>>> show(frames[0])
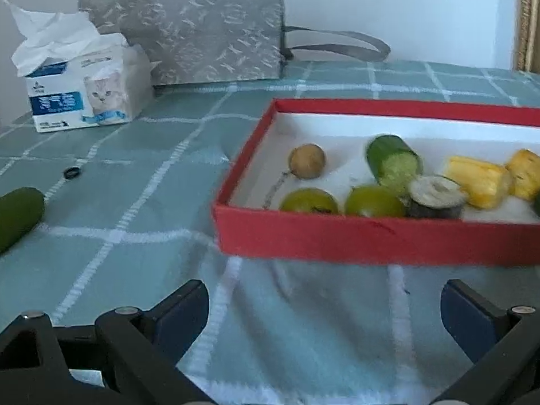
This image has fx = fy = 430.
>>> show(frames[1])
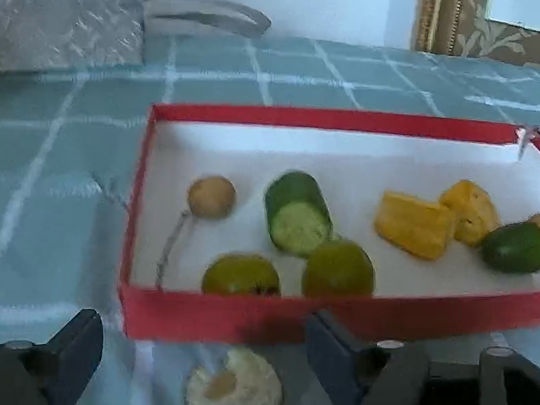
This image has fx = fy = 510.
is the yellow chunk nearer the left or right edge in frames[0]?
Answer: Right.
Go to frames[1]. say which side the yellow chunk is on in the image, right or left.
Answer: Right.
